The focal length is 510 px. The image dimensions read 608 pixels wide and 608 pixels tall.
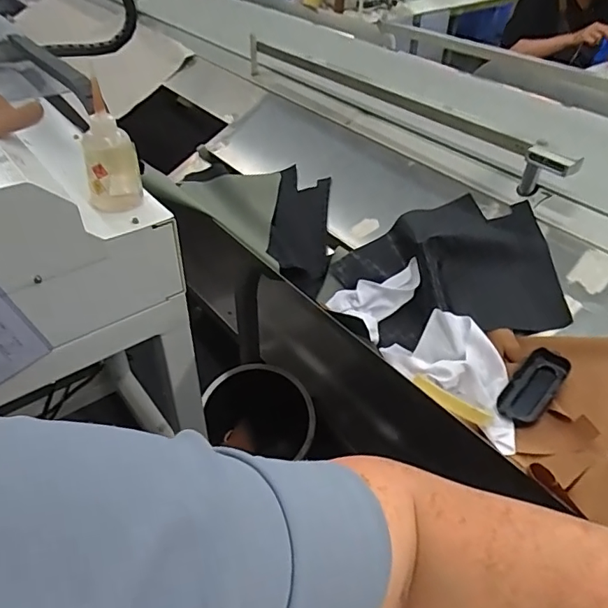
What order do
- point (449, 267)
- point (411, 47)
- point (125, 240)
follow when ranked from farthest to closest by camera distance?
point (411, 47)
point (449, 267)
point (125, 240)

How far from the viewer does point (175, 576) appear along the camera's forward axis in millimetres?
151

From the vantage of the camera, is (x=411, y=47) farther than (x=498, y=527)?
Yes

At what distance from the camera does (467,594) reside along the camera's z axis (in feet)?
0.81

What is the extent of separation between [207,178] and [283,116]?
0.677 feet

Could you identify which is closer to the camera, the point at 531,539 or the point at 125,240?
the point at 531,539

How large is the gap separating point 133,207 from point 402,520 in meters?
0.53

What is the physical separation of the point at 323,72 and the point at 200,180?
33.9 centimetres

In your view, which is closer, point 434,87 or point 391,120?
point 391,120

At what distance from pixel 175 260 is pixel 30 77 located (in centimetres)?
51.9

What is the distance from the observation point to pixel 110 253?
0.61 m

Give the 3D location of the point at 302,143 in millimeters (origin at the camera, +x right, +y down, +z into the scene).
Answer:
(-4, -326, 1030)

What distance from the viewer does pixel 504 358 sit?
2.239 feet

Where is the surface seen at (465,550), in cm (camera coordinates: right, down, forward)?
(8.0, 12.3, 25.2)

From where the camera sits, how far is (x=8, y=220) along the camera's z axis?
503 millimetres

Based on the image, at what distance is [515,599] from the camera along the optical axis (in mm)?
242

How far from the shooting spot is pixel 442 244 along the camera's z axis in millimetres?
779

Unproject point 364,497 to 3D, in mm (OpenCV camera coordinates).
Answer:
(29, 94, 246)

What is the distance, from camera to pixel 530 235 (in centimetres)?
78.7

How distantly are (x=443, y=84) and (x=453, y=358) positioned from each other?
0.83m

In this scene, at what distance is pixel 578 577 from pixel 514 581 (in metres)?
0.03

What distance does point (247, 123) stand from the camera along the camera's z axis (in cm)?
110.3

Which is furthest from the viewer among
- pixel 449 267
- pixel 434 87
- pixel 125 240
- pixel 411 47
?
pixel 411 47
